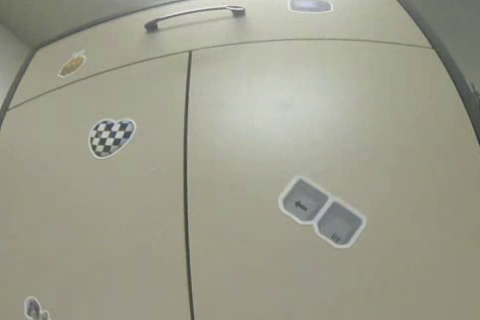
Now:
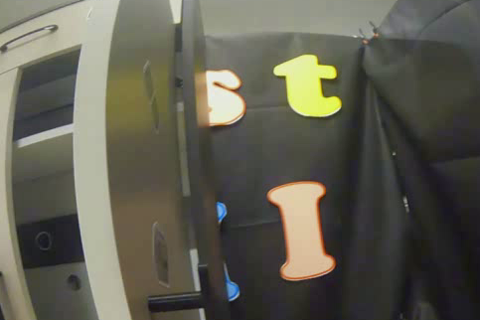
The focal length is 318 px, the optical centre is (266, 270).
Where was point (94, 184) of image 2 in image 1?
moved
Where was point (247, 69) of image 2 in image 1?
hidden
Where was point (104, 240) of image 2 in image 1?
moved
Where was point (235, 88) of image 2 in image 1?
hidden
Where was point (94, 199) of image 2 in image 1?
moved
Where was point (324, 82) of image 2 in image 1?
hidden
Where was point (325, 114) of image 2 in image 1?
hidden
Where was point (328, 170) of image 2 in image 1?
hidden
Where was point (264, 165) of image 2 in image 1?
hidden
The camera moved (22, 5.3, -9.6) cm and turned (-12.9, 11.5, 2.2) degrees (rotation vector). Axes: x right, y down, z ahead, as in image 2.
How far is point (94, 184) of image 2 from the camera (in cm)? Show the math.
In image 1: it moved, so can't triangulate
Estimated depth ≈ 10.3 cm
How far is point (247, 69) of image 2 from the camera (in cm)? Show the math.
In image 1: hidden, so can't triangulate
Estimated depth ≈ 76.0 cm
